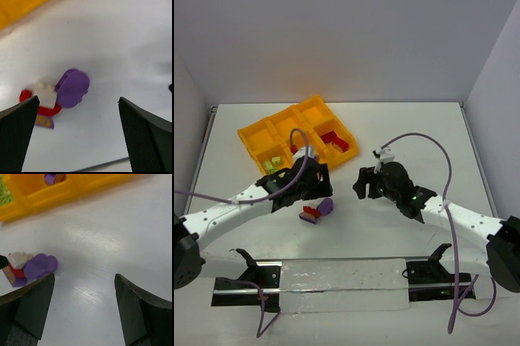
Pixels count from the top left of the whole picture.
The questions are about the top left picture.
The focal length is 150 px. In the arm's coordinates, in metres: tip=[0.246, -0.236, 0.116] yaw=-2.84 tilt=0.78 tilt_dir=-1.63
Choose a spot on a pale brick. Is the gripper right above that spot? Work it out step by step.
Pale brick: pixel (46, 93)
Where the gripper would land: (63, 84)
Offset right in the picture ≈ -0.026 m
Offset up in the picture ≈ -0.012 m
Picture right, in the arm's axes = (cos(yaw), sin(yaw)) = (cos(-2.84), sin(-2.84)) = (-0.955, -0.297)
Picture up, in the arm's axes = (-sin(yaw), cos(yaw)) = (0.297, -0.955)
Move = offset right × picture right + offset up × picture up = -0.026 × (-0.955, -0.297) + (-0.012) × (0.297, -0.955) = (0.021, 0.019) m
Goal = tip + move = (0.246, -0.236) + (0.021, 0.019) = (0.267, -0.217) m
Distance to move = √(0.021² + 0.019²) = 0.028 m
Lined up (within 0.02 m)? 0.028 ≥ 0.02, so no
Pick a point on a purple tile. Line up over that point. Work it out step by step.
Purple tile: pixel (44, 121)
Where the gripper would land: (63, 84)
Offset right in the picture ≈ -0.030 m
Offset up in the picture ≈ -0.056 m
Picture right, in the arm's axes = (cos(yaw), sin(yaw)) = (cos(-2.84), sin(-2.84)) = (-0.955, -0.297)
Picture up, in the arm's axes = (-sin(yaw), cos(yaw)) = (0.297, -0.955)
Move = offset right × picture right + offset up × picture up = -0.030 × (-0.955, -0.297) + (-0.056) × (0.297, -0.955) = (0.012, 0.062) m
Goal = tip + move = (0.246, -0.236) + (0.012, 0.062) = (0.258, -0.174) m
Distance to move = √(0.012² + 0.062²) = 0.063 m
Lined up to begin with (within 0.02 m)? 0.063 ≥ 0.02, so no
